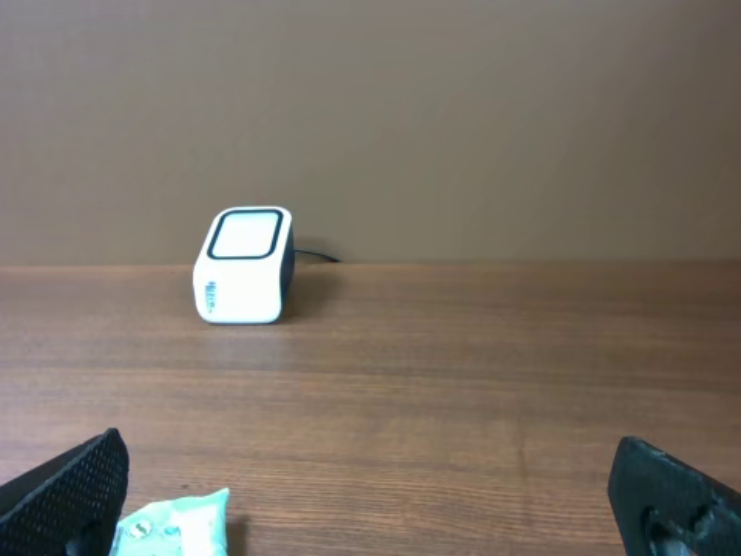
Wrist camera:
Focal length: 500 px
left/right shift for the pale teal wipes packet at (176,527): 10.5 cm left.
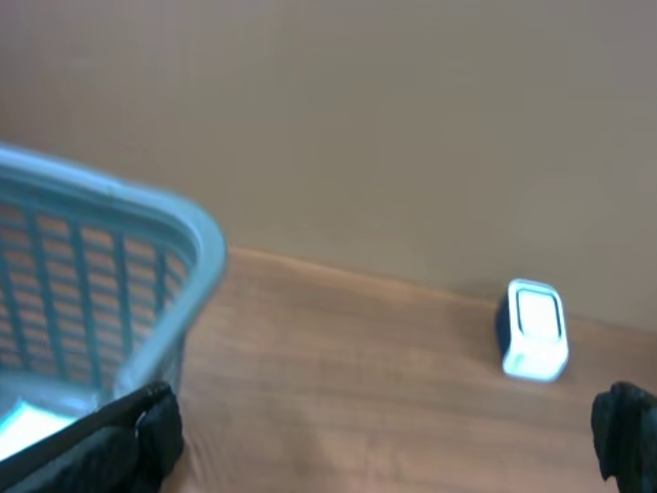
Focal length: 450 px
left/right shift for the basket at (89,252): 24.4 cm left.
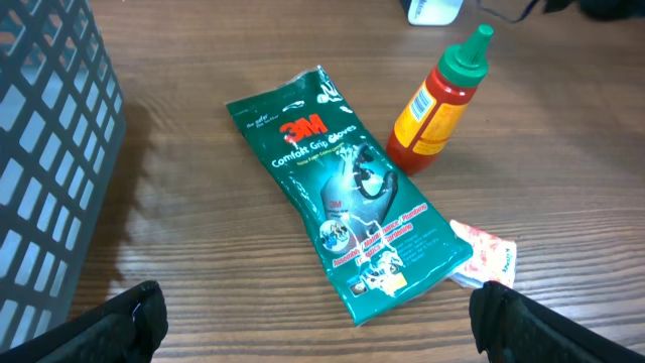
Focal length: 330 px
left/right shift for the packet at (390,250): 6.5 cm right.
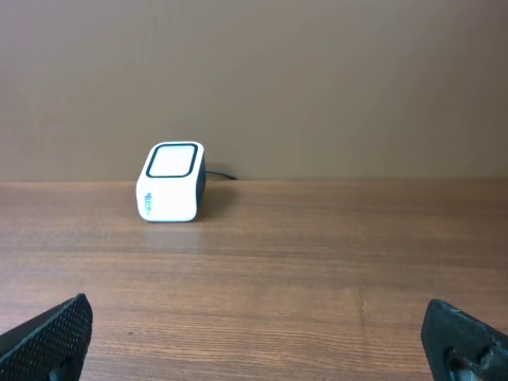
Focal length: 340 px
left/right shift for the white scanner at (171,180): 12.7 cm left.
